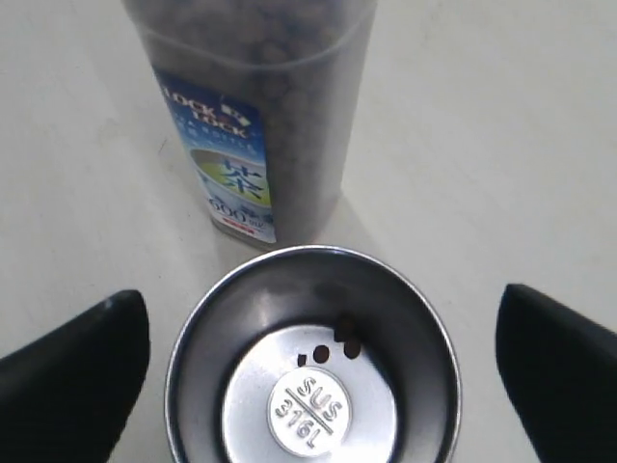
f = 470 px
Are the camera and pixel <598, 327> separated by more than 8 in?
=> no
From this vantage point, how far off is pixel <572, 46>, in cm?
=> 34.1 cm from the camera.
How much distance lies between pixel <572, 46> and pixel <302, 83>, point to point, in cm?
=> Around 29.2 cm, point to point.
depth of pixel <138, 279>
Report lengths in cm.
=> 23.5 cm, roughly.
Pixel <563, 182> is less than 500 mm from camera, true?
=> yes
